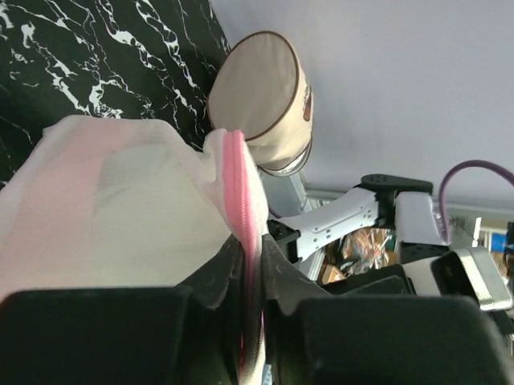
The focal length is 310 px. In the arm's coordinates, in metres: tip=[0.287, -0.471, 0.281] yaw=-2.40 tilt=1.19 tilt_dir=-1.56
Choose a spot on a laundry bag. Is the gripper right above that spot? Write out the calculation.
Laundry bag: at (261, 95)
Spot straight below the gripper: (8, 198)
Error right in the picture ≈ 0.256 m
Error up in the picture ≈ 0.128 m
Picture right, in the arm's axes = (cos(yaw), sin(yaw)) = (cos(-2.40), sin(-2.40)) = (-0.737, -0.675)
Picture up, in the arm's axes = (-sin(yaw), cos(yaw)) = (0.675, -0.737)
Move = error right · picture right + error up · picture up = 0.256 · (-0.737, -0.675) + 0.128 · (0.675, -0.737) = (-0.102, -0.267) m
Target = tip + move = (0.287, -0.471) + (-0.102, -0.267) = (0.185, -0.738) m
Distance to move = √((-0.102)² + (-0.267)²) = 0.286 m
Lined up (within 0.02 m)? 0.286 ≥ 0.02, so no
